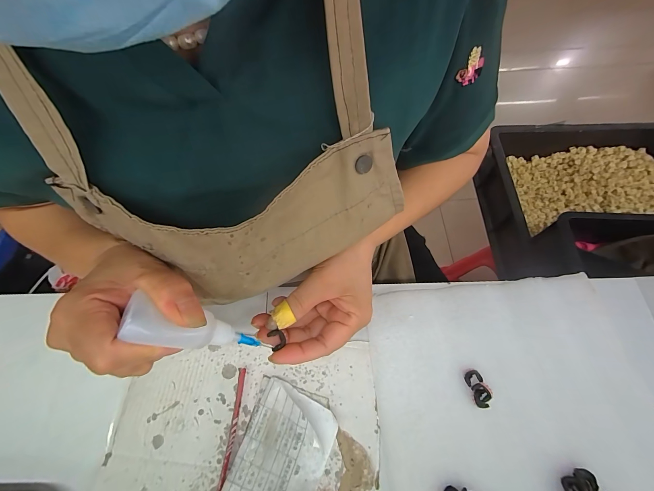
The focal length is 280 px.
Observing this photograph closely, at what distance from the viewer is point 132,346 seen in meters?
0.154

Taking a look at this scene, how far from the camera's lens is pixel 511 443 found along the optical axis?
251mm

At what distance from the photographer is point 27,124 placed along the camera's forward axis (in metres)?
0.148

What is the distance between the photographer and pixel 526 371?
268 mm

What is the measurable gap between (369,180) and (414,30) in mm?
91

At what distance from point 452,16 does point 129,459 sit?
411 mm

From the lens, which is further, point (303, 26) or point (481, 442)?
point (481, 442)

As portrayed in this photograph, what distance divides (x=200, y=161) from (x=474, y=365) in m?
0.294

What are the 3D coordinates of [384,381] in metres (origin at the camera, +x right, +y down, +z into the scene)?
(0.055, 0.129, 0.269)

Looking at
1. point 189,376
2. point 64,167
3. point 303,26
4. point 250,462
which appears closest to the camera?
point 303,26

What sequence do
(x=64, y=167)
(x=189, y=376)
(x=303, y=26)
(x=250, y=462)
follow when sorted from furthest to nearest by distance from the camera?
(x=189, y=376) → (x=250, y=462) → (x=64, y=167) → (x=303, y=26)

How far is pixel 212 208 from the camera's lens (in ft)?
0.648

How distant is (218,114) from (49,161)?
3.86 inches

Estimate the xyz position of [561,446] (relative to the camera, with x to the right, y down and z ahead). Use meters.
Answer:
(0.206, 0.177, 0.249)

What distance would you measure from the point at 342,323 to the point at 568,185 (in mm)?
745

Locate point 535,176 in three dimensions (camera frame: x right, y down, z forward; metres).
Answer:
(0.508, -0.167, 0.690)

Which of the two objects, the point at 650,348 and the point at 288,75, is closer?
the point at 288,75

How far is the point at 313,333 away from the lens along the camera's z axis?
237 millimetres

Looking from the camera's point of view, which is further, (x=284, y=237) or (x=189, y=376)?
(x=189, y=376)

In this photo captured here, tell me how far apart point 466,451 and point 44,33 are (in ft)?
1.135

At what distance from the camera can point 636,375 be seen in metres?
0.268

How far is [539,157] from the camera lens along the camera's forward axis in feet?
2.257

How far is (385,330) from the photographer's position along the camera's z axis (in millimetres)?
285
